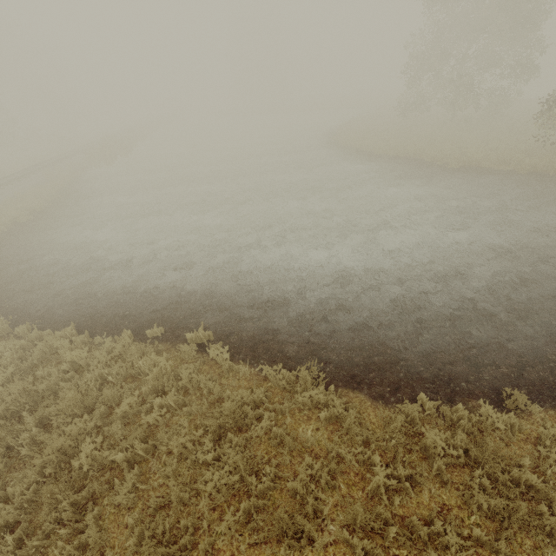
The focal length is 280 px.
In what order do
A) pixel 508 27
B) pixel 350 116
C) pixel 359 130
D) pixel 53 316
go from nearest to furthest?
pixel 53 316 < pixel 508 27 < pixel 359 130 < pixel 350 116

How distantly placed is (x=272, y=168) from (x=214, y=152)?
1035cm

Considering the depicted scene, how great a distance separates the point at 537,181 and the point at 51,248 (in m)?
22.3

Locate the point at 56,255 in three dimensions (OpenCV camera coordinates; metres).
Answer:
(-9.25, -0.93, 11.63)

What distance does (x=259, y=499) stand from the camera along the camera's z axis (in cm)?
407

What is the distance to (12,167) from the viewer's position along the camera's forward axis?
85.6 ft

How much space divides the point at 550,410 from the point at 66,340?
395 inches

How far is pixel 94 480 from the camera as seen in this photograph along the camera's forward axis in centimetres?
425

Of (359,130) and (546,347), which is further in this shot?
(359,130)

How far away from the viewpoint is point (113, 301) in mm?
8586

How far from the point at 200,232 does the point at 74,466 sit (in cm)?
936

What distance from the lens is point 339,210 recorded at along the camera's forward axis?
12.7 metres

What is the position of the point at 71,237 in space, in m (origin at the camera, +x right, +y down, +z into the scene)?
(-9.72, -1.90, 13.10)

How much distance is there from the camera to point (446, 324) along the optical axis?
21.4ft

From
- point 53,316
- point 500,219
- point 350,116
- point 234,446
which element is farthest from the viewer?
point 350,116

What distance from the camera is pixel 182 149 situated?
30.5m

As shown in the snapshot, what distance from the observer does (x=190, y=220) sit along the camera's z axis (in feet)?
44.3

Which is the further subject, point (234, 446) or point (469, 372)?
point (469, 372)

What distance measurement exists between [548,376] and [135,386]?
8109 mm

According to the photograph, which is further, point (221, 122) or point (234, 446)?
point (221, 122)

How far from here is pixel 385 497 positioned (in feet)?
12.3

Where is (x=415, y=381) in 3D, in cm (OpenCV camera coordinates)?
(267, 201, 538)
